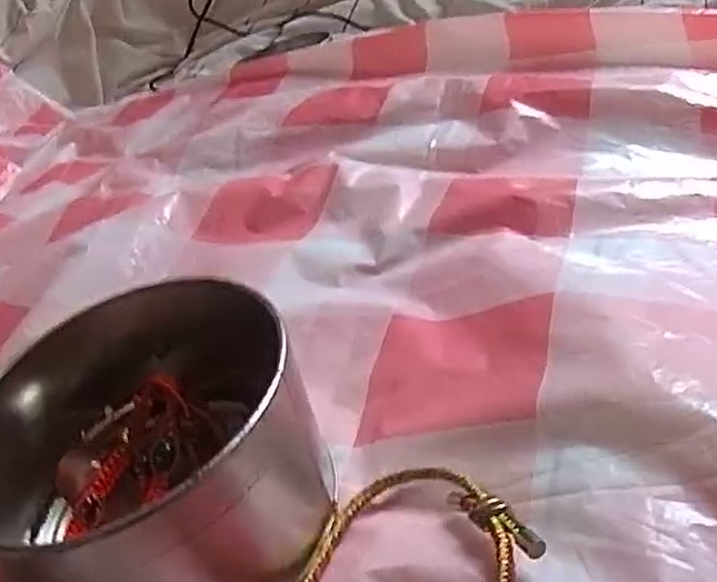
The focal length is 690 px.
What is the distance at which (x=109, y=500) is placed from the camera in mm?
179

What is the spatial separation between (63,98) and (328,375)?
582 millimetres

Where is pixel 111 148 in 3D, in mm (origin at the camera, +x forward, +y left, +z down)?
(504, 193, -119)

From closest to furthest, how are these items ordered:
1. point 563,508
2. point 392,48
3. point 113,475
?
point 563,508 < point 113,475 < point 392,48

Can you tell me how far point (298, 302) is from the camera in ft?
0.844

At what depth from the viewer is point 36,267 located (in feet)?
1.008

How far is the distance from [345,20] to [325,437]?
0.514 meters

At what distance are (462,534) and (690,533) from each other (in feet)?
0.170

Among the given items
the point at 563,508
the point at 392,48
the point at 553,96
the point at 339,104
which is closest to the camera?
the point at 563,508

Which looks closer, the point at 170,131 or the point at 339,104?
the point at 339,104

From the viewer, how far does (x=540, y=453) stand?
15.9 centimetres

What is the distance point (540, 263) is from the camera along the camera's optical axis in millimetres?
234

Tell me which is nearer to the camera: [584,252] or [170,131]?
[584,252]

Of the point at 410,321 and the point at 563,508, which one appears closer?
the point at 563,508

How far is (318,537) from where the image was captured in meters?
0.155

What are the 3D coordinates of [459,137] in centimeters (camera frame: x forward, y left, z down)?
(33.7, -4.7, -7.8)

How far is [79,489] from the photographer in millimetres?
180

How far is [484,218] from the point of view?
0.274 meters

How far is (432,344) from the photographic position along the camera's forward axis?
8.46 inches

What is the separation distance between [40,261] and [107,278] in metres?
0.051

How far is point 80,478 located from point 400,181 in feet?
0.634

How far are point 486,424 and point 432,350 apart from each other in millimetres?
42

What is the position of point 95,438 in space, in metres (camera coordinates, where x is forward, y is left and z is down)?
(0.193, 0.081, 0.039)
